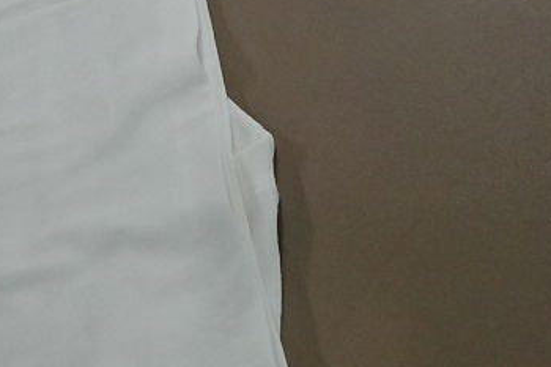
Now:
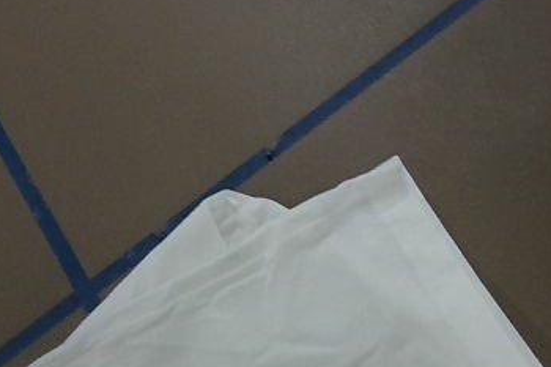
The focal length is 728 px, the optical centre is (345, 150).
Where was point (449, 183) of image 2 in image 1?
[256, 98]
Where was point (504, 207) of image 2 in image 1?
[296, 140]
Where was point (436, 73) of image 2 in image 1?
out of view
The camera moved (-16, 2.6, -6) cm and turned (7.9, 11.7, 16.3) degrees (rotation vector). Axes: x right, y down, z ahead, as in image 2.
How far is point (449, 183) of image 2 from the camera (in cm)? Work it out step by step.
Match in image 1: (256, 98)
Lens distortion: small
Corrected for the turn = (256, 98) rotated by (-7.9, -11.7, -16.3) degrees = (103, 248)
Disparity in x = 103 - 449 = -346 px
Pixels from centre = 103 - 345 = -242 px
Depth = (focal length * move right - pixels from centre * move ahead) / disparity = (728 * (-16) - (-242) * (-6)) / (-346) = (-11648 - 1452) / (-346) = -13100 / (-346) = 37.9 cm
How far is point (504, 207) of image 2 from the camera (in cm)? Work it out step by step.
Match in image 1: (296, 140)
Lens distortion: small
Corrected for the turn = (296, 140) rotated by (-7.9, -11.7, -16.3) degrees = (157, 278)
Disparity in x = 157 - 504 = -347 px
Pixels from centre = 157 - 345 = -188 px
Depth = (focal length * move right - pixels from centre * move ahead) / disparity = (728 * (-16) - (-188) * (-6)) / (-347) = (-11648 - 1128) / (-347) = -12776 / (-347) = 36.8 cm
